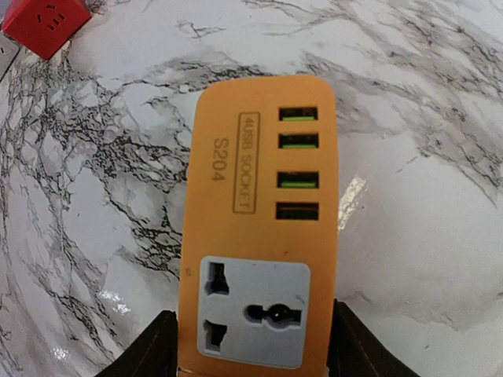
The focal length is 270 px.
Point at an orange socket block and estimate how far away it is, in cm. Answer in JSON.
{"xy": [258, 213], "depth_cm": 8.2}
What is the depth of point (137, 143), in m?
0.135
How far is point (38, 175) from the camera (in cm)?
15.5
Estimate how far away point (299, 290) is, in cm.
7.5
